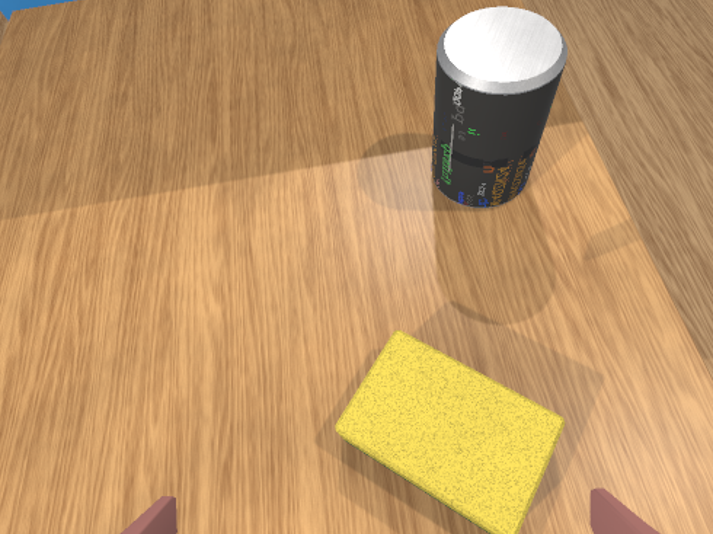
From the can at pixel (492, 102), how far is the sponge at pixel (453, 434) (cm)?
A straight line from the can at pixel (492, 102) to the sponge at pixel (453, 434) would be 18.2 cm long.

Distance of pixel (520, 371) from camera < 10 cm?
no

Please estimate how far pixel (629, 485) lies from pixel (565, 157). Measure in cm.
In the real scene, pixel (629, 485) and pixel (565, 157) are separated by 23.7 cm, point to point.

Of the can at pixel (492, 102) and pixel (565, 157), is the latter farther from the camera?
yes

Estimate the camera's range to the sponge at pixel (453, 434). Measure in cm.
The sponge at pixel (453, 434) sits 23.4 cm from the camera.

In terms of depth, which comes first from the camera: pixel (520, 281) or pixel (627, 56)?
Of pixel (520, 281) and pixel (627, 56), the one in front from the camera's view is pixel (520, 281).

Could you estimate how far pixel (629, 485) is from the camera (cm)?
The range from the camera to pixel (629, 485) is 23.9 cm.

